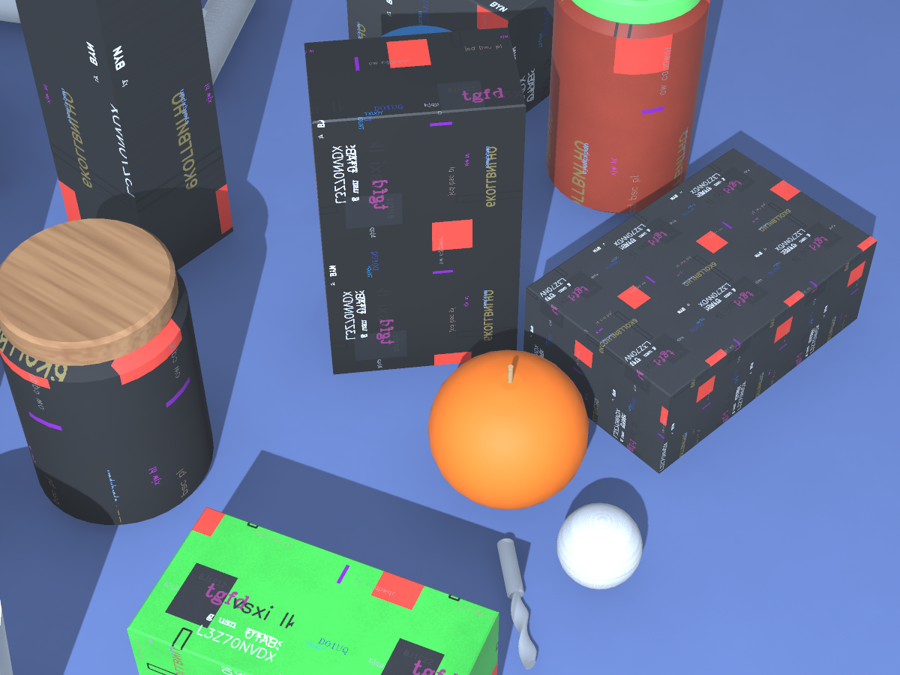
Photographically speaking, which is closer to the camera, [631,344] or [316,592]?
[316,592]

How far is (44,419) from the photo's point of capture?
0.740 metres

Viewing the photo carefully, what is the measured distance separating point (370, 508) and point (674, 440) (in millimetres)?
153

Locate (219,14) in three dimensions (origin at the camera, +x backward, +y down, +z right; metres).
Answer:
(-1.031, -0.202, -0.145)

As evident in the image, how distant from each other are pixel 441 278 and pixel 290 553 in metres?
0.183

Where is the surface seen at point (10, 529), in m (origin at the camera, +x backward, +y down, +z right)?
(-0.796, 0.093, -0.213)

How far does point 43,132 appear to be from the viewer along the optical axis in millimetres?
995

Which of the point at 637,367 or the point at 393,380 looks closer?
the point at 637,367

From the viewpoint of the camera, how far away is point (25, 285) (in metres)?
0.725

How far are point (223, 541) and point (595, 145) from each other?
0.331 meters

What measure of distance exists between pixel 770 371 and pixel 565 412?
13.7 cm

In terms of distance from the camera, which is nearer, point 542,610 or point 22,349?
point 22,349

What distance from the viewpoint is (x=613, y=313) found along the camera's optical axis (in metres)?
0.809

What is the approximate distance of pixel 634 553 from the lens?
2.465 ft

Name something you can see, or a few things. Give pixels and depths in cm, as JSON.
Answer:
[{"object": "box", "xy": [697, 304], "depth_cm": 81.3}, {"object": "jar", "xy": [105, 370], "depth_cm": 71.4}]

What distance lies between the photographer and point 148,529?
31.34 inches

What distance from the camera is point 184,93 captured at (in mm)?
843

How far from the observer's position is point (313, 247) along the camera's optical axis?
3.041 feet
